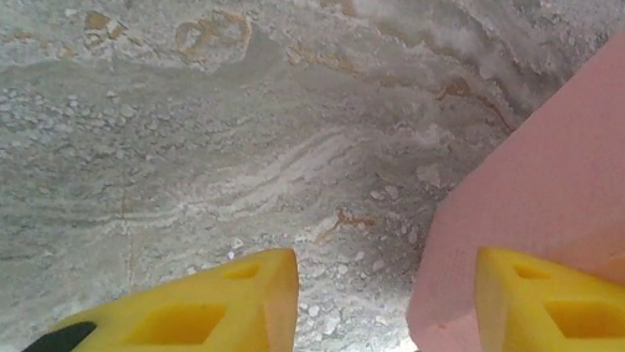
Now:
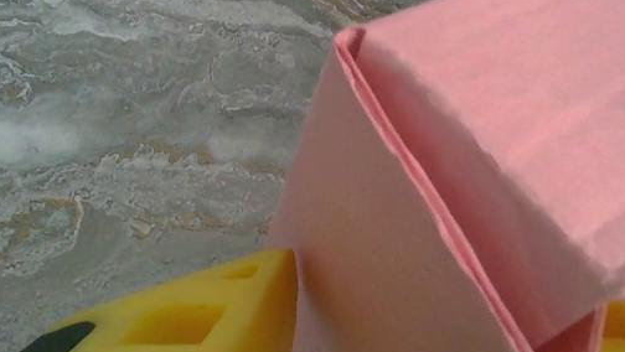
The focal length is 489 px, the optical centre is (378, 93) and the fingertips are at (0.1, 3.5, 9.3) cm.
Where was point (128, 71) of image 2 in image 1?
out of view
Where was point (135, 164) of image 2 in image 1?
[294, 0]
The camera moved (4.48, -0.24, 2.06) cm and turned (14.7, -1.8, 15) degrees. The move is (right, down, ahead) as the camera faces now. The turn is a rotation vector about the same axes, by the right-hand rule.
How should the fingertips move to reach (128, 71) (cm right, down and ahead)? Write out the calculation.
In image 1: out of view, so can't triangulate
Depth by eye ≈ 14.6 cm
Right of the camera = (x − centre x) × depth / focal length = (128 − 378) × 14.6 / 489 = -7.5 cm
Down from the camera = (y − centre y) × depth / focal length = (71 − 93) × 14.6 / 489 = -0.7 cm
From the fingertips = (right, down, depth) − fingertips = (-7.5, -0.7, 14.6) − (0.1, 3.5, 9.3) = (-7.6, -4.2, 5.3) cm
If I closed now, would that point be between the fingertips? no
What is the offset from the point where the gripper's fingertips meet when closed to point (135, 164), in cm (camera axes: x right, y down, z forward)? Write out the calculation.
In image 1: (294, 0)
Lens distortion: small
Corrected for the turn = (294, 0) rotated by (-14.7, 1.8, -15) degrees = (306, 148)
Shift in x = 306 − 135 = 171 px
Pixels from centre = 306 − 378 = -72 px
Depth = (focal length × move right − pixels from centre × move ahead) / shift = (489 × 4.48 − (-72) × 2.06) / 171 = (2190.72 − (-148.32)) / 171 = 2339.04 / 171 = 13.7 cm
Right of the camera = (x − centre x) × depth / focal length = (135 − 378) × 13.7 / 489 = -6.8 cm
Down from the camera = (y − centre y) × depth / focal length = (164 − 93) × 13.7 / 489 = 2.0 cm
From the fingertips = (right, down, depth) − fingertips = (-6.8, 2.0, 13.7) − (0.1, 3.5, 9.3) = (-6.9, -1.5, 4.4) cm
If I closed now, would that point be between the fingertips? no
